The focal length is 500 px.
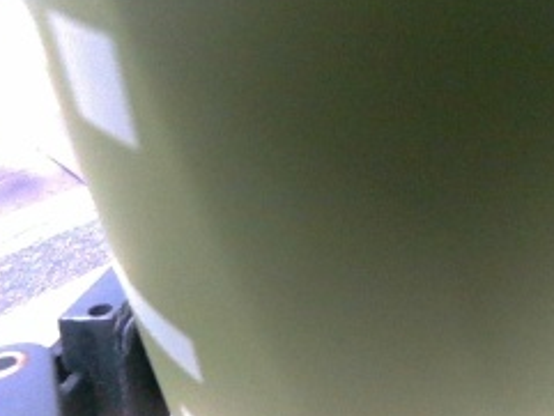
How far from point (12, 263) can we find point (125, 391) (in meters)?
1.587

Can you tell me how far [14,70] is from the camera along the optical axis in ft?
4.642

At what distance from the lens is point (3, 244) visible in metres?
1.565

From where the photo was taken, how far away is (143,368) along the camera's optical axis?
7.9 cm

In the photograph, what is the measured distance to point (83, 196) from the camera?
1.776 metres

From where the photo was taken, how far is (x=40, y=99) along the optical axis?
1494 mm

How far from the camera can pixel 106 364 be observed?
7.4 centimetres

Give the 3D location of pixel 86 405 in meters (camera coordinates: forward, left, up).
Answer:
(0.075, 0.027, -0.028)

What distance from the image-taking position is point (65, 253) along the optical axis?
4.955 feet

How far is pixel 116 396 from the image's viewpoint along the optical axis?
0.248 feet

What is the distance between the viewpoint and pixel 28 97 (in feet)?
4.833

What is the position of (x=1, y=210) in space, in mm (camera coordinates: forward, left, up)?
(1726, 876, -8)

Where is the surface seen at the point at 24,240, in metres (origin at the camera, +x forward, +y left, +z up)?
(1.580, 0.738, -0.096)
